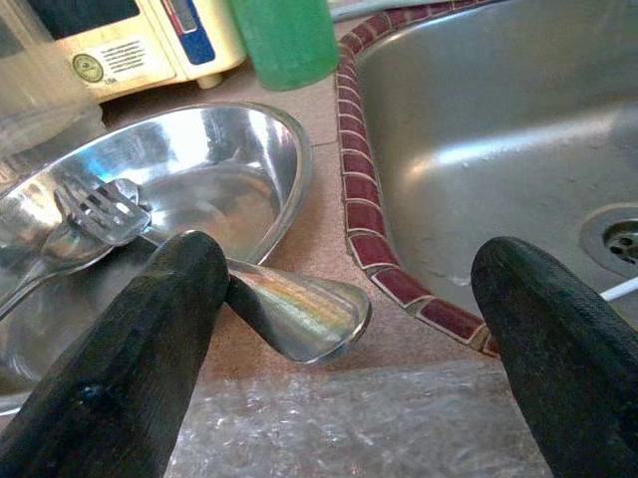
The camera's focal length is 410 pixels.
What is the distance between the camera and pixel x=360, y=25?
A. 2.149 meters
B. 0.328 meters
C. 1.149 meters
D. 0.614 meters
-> B
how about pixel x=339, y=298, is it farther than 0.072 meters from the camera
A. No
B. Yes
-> B
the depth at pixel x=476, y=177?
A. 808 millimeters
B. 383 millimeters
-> B
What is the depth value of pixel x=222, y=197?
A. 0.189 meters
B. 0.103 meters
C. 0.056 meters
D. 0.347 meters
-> A
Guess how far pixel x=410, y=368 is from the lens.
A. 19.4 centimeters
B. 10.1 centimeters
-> B
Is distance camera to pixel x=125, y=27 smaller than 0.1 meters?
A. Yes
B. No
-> B
